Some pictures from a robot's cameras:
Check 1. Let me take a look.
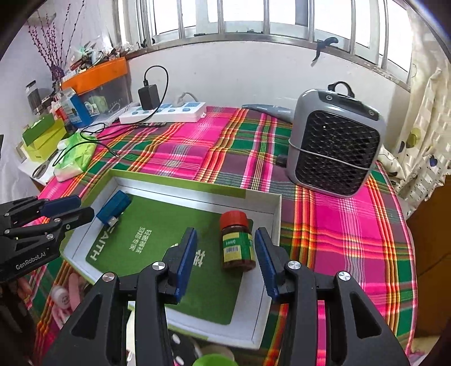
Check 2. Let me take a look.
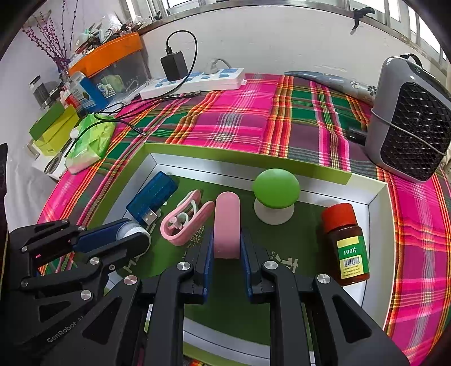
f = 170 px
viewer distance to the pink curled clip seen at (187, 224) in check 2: 12.5 cm.
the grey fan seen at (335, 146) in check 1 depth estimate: 16.1 cm.
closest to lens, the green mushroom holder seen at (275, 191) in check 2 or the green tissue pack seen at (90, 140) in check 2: The green mushroom holder.
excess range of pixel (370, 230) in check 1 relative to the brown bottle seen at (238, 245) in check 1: 2.7 cm.
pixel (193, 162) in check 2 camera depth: 16.7 cm.
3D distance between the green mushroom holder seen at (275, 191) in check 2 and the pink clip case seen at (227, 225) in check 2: 4.0 cm.
